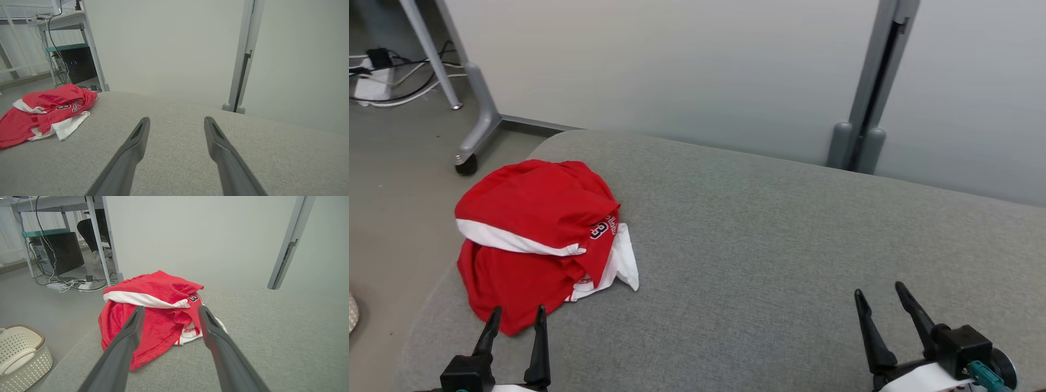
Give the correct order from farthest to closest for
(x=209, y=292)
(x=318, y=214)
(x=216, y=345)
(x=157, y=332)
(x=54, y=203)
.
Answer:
(x=54, y=203)
(x=318, y=214)
(x=209, y=292)
(x=157, y=332)
(x=216, y=345)

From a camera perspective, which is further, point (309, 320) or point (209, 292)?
point (209, 292)

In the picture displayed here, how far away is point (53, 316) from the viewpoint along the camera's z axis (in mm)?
982

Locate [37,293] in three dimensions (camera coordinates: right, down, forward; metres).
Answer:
(-1.428, -0.047, 1.293)

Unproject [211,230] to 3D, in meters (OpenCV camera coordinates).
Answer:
(0.187, -0.358, 0.704)

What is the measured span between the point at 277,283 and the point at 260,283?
8.8 cm

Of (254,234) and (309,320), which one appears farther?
(254,234)

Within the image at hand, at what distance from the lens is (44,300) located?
1.18 metres

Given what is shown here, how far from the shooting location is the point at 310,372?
7.23 inches

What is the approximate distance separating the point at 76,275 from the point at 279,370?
2040 millimetres

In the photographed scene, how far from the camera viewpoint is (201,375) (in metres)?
0.19

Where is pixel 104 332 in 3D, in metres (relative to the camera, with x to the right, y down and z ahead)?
(-0.117, 0.056, 0.215)

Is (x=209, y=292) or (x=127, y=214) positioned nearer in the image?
(x=209, y=292)

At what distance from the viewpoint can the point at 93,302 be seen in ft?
3.84

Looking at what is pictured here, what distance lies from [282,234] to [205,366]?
0.76m

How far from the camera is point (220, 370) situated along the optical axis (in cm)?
6.7

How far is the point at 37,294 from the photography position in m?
1.27

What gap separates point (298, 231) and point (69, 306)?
63.65 inches

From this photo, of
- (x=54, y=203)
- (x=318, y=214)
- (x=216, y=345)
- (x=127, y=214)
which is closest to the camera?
(x=216, y=345)

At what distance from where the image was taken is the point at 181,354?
0.710ft

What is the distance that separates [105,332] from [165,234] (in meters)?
0.71

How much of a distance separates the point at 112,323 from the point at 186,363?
0.460 feet

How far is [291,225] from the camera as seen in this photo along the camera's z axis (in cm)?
60.1
